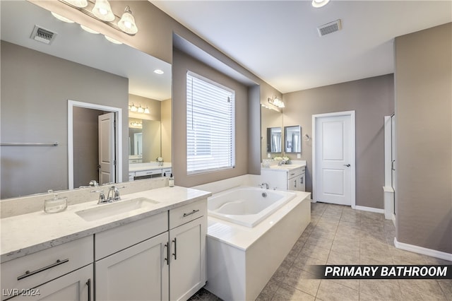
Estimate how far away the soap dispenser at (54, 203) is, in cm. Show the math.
Endpoints: (44, 202), (67, 202)
True span ≈ 15.0 cm
Span in the image = 67 - 44 = 23 px
Focal length ≈ 190 px
Distance from the camera = focal length × true span / span in the image = 190 × 15.0 / 23 = 123.9 cm
